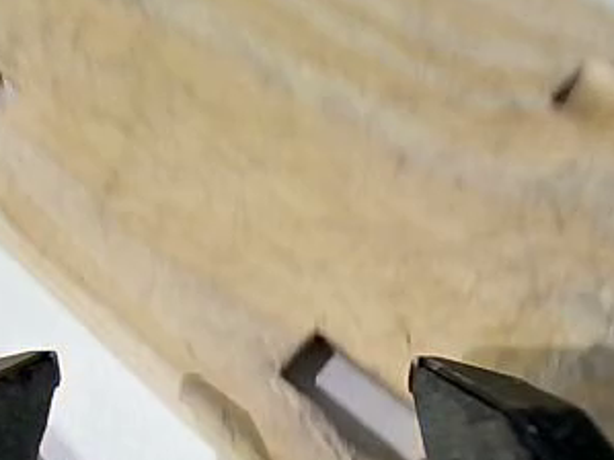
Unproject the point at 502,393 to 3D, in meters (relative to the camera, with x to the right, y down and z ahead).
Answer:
(0.024, 0.020, 0.077)

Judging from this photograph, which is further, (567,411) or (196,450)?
(196,450)

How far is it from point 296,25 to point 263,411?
0.100 meters

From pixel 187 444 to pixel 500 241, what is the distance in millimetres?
86

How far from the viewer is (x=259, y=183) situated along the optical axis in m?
0.148

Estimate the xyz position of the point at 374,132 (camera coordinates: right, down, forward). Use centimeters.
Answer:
(1.5, -2.2, 15.4)

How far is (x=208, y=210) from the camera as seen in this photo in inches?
5.73

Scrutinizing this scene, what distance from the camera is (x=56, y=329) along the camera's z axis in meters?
0.160

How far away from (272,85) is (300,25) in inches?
0.76

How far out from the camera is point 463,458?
8.0 cm

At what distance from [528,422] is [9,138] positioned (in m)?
0.141

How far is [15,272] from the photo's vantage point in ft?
0.553

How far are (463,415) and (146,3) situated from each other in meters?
0.143

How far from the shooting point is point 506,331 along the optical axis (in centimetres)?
12.9

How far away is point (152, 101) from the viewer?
6.36 inches

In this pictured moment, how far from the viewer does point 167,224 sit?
14.4 centimetres

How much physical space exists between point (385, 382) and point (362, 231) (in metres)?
0.035

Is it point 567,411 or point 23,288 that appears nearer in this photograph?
point 567,411

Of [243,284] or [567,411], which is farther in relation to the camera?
[243,284]

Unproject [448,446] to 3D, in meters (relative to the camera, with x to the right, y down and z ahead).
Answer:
(0.020, 0.030, 0.085)

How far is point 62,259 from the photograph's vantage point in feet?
0.459
